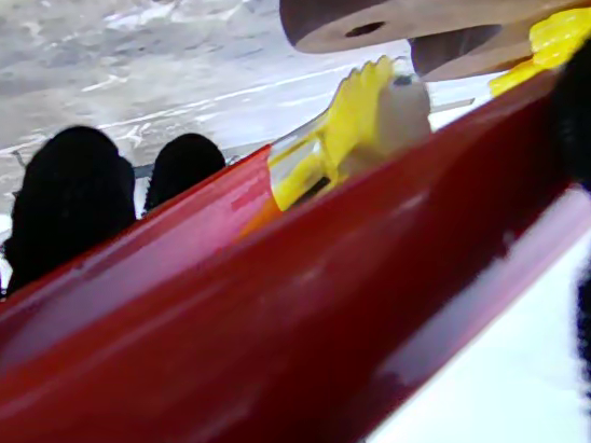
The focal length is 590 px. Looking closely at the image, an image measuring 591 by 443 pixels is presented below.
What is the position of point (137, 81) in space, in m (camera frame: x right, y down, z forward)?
(-0.054, -0.048, 0.196)

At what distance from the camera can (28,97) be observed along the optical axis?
0.178 meters

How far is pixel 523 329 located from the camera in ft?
2.263

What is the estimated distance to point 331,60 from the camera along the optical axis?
0.243m

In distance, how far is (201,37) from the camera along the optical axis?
167 mm

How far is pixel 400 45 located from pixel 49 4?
16.6 centimetres

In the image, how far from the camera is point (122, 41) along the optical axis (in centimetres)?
15.2

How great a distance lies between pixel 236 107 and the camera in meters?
0.288

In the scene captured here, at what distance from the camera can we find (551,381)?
686mm

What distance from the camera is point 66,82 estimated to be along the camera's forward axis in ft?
0.570

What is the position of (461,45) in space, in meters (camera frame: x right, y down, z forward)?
(0.057, -0.063, 0.226)

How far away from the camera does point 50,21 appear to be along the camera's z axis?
0.413ft

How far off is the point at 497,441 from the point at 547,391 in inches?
2.99

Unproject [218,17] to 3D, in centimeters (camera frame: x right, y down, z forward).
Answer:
(-2.1, -5.5, 15.7)

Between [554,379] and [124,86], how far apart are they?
0.625 m
